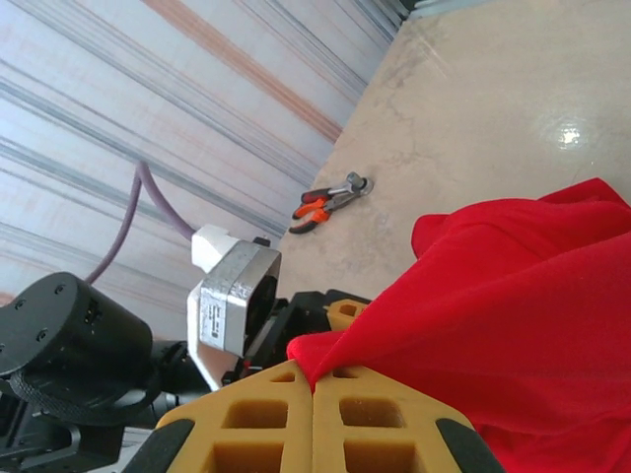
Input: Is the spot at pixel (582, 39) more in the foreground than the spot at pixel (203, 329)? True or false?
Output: False.
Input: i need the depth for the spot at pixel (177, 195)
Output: Approximately 67.6 cm.
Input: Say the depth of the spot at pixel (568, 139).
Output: Approximately 38.1 cm.
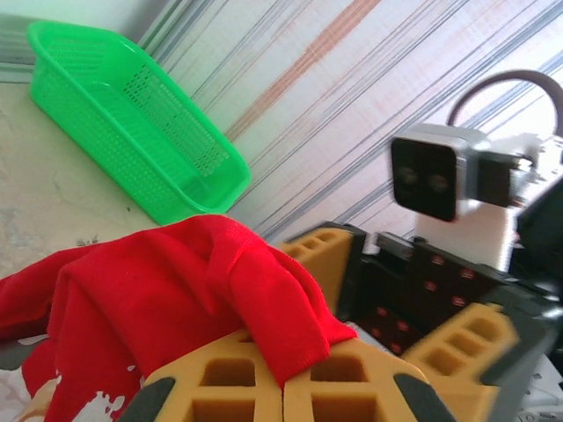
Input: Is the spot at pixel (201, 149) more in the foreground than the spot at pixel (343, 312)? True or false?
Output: False.
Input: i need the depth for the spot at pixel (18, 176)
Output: Approximately 42.0 cm.
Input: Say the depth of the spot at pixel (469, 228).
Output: Approximately 18.5 cm.
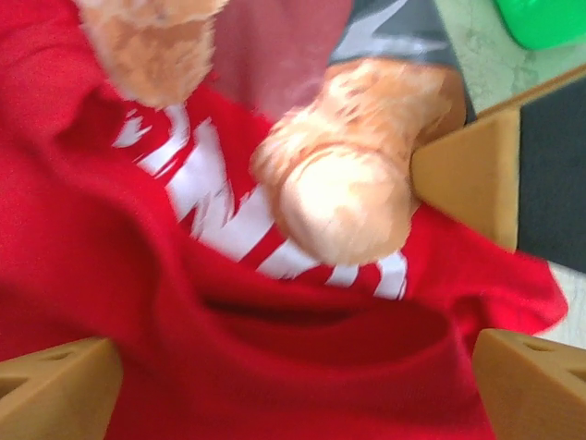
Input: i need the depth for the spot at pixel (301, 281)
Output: Approximately 10.6 cm.
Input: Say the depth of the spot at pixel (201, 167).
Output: Approximately 11.5 cm.
